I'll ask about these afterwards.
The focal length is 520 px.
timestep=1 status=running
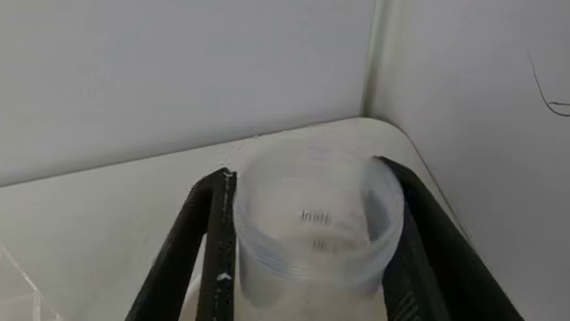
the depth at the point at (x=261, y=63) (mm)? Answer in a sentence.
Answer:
Measured from the camera, the point at (x=261, y=63) is 287 mm away.
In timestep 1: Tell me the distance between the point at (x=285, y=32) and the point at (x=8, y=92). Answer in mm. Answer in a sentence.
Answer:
The point at (x=285, y=32) and the point at (x=8, y=92) sit about 143 mm from each other.
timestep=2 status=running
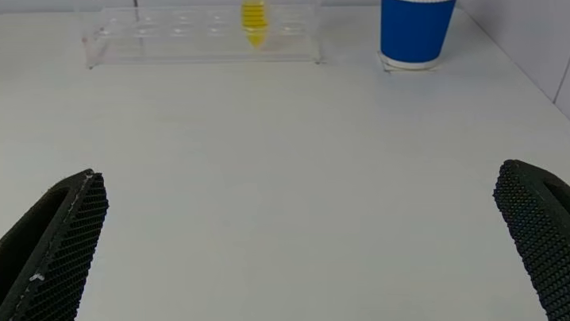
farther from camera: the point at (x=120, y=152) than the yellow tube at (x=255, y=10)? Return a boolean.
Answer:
False
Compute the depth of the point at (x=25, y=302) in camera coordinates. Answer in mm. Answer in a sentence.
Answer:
The point at (x=25, y=302) appears at a camera distance of 79 mm.
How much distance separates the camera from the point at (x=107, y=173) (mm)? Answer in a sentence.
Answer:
Along the camera's viewing axis, the point at (x=107, y=173) is 368 mm out.
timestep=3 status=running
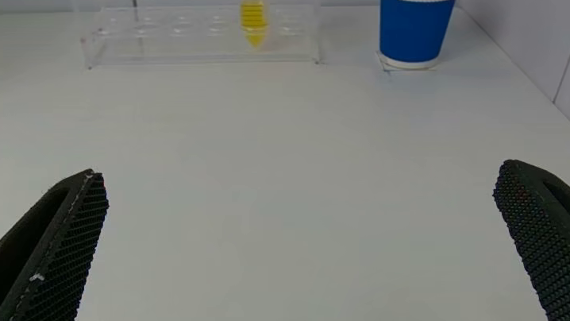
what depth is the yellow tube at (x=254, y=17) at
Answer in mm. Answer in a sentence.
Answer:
Along the camera's viewing axis, the yellow tube at (x=254, y=17) is 515 mm out.
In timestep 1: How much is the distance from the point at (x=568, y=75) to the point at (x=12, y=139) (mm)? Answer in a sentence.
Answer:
From the point at (x=568, y=75) to the point at (x=12, y=139) it is 259 mm.
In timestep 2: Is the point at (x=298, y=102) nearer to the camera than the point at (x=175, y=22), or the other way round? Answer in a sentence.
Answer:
Out of the point at (x=175, y=22) and the point at (x=298, y=102), closest to the camera is the point at (x=298, y=102).
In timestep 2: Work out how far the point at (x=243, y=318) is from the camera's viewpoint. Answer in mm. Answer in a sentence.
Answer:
From the lens, the point at (x=243, y=318) is about 264 mm away.
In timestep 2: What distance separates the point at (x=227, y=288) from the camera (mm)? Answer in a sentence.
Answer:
In camera coordinates, the point at (x=227, y=288) has a depth of 280 mm.
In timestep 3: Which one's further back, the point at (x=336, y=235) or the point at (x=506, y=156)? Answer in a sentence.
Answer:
When the point at (x=336, y=235) and the point at (x=506, y=156) are compared by camera distance, the farther is the point at (x=506, y=156).
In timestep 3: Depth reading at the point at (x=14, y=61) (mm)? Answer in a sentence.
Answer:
The camera depth at the point at (x=14, y=61) is 536 mm.
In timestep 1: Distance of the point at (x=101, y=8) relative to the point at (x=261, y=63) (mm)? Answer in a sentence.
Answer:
The actual distance between the point at (x=261, y=63) and the point at (x=101, y=8) is close to 88 mm.
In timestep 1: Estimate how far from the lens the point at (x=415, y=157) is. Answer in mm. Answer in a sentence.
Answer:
The camera depth at the point at (x=415, y=157) is 295 mm.
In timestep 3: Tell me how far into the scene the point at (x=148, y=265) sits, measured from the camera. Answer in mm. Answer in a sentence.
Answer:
The point at (x=148, y=265) sits 293 mm from the camera.
